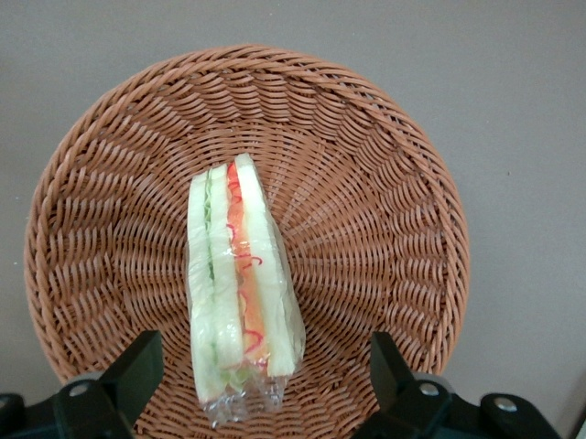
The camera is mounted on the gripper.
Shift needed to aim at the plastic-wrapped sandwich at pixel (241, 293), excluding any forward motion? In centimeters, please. Left: 1.6 centimeters, then up: 1.3 centimeters
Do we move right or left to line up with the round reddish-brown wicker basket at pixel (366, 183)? Right
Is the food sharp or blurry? Sharp
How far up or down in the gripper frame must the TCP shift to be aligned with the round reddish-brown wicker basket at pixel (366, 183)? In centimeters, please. Up: 6.5 centimeters
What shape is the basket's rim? Round
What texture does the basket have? It has a ridged, woven texture that radiates out from the center.
